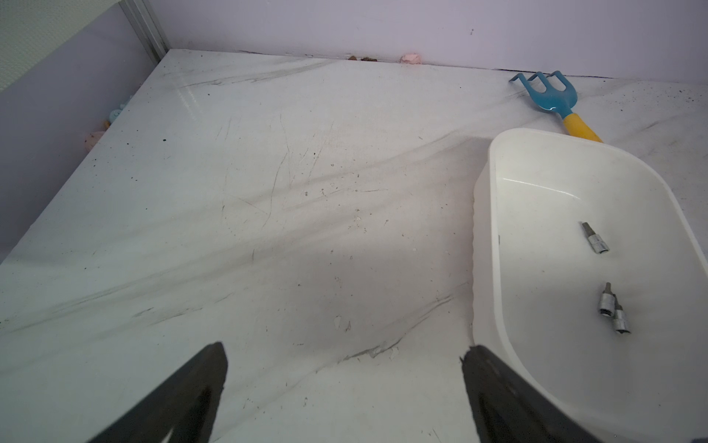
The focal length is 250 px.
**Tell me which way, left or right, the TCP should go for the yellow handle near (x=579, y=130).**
In this image, the yellow handle near (x=579, y=130) sits on the gripper's right.

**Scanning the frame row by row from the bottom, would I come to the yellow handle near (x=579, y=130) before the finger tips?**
No.

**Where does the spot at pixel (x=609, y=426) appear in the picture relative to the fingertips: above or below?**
The spot at pixel (x=609, y=426) appears below the fingertips in the picture.

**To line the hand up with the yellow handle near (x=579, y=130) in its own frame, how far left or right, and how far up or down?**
The alignment correction needed for the yellow handle near (x=579, y=130) in the gripper's frame is 31.4 cm to the right and 3.6 cm up.

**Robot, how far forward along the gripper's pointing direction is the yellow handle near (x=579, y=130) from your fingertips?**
Projected onto the approach axis, the distance from the fingertips to the yellow handle near (x=579, y=130) comes to 28.9 cm.

